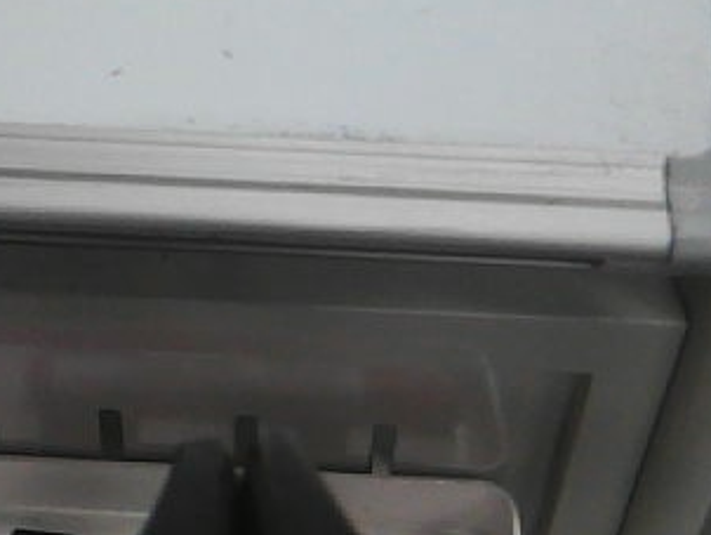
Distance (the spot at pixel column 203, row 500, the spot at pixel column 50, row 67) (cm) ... 14
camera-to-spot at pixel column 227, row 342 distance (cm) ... 30
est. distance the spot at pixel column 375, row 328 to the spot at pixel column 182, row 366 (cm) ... 6
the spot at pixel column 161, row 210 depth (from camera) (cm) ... 22
